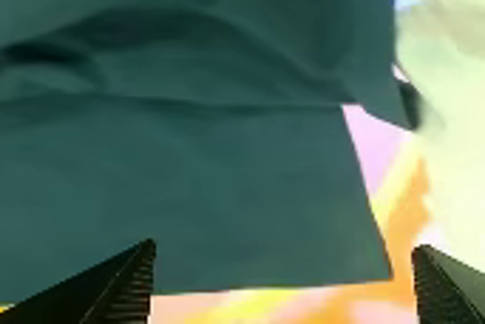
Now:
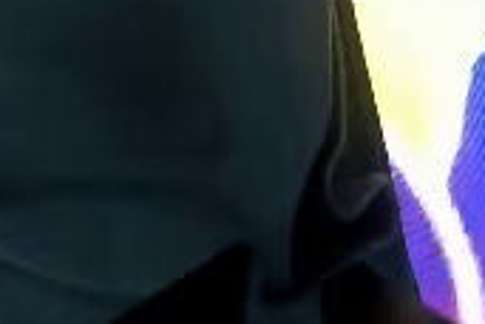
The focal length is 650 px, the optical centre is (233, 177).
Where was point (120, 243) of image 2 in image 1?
out of view
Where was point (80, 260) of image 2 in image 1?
out of view
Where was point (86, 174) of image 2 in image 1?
out of view
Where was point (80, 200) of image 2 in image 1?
out of view
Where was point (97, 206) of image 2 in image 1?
out of view
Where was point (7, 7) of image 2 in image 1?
out of view
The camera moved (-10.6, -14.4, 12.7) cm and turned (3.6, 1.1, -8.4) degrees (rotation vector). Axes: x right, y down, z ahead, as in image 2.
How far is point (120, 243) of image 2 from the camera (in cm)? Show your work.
Same point in image 1: out of view, so can't triangulate
Estimated depth ≈ 22.1 cm
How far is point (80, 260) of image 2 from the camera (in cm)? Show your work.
Same point in image 1: out of view, so can't triangulate
Estimated depth ≈ 22.6 cm
